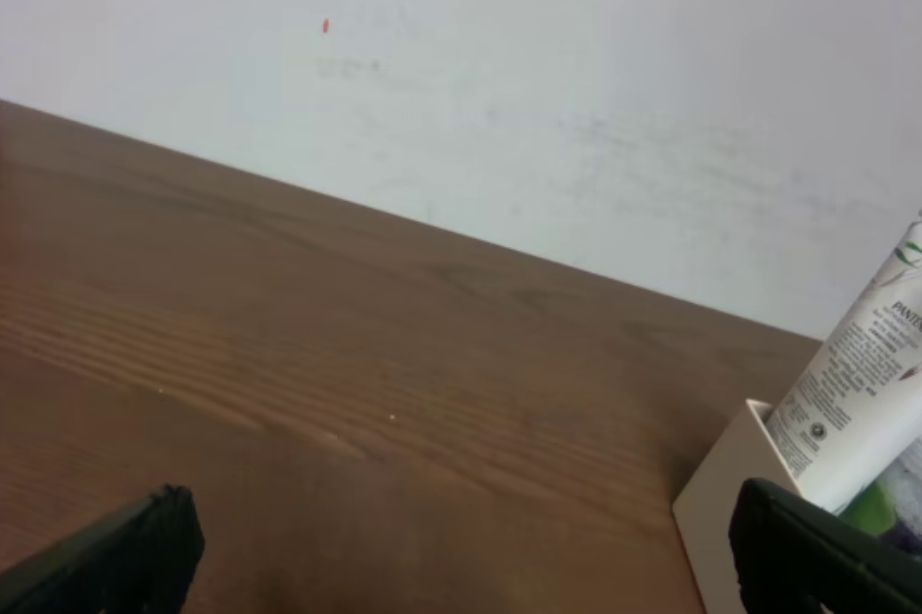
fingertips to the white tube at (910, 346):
24.5 centimeters
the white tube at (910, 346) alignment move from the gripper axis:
right: 19.7 centimeters, then down: 4.6 centimeters
